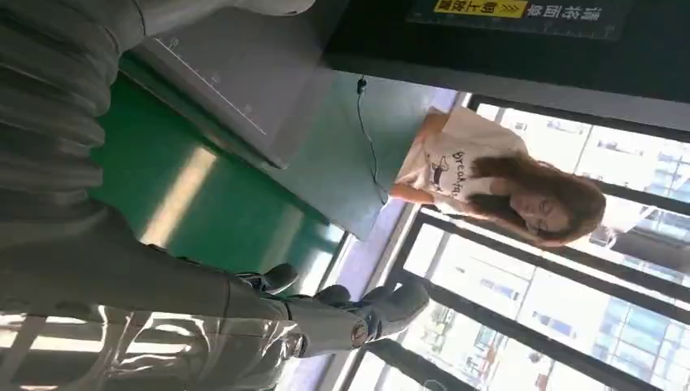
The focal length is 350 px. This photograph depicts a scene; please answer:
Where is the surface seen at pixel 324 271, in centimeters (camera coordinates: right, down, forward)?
(-4.6, 15.8, 75.5)

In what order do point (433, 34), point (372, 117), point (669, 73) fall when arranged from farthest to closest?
point (372, 117), point (433, 34), point (669, 73)

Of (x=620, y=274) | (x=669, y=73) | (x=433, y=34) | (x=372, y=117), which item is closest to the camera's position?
(x=669, y=73)

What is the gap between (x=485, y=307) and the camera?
284.3 cm

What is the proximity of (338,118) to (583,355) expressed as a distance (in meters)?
2.834

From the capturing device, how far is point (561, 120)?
10.440 ft

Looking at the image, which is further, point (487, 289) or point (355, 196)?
point (487, 289)

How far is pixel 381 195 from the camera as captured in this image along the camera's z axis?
2.538 feet

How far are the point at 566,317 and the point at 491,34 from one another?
2.912m

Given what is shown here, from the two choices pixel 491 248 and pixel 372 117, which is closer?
pixel 372 117

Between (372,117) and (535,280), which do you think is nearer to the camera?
(372,117)

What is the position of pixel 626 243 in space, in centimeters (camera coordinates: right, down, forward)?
(213.5, 34.3, 265.2)

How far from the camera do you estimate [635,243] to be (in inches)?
103.37

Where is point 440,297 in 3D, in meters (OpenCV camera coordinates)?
(0.817, 0.857, 3.021)

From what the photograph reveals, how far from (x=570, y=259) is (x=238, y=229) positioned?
301.7 cm

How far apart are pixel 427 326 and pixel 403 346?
0.262 meters

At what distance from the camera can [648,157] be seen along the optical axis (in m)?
2.786

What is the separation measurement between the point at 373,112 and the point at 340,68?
0.172 meters

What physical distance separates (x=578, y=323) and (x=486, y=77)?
290.9cm

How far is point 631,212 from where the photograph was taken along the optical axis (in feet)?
8.929

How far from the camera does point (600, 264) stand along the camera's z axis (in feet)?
8.714

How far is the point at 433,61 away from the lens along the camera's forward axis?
1.200 feet

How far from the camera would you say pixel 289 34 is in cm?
38.5
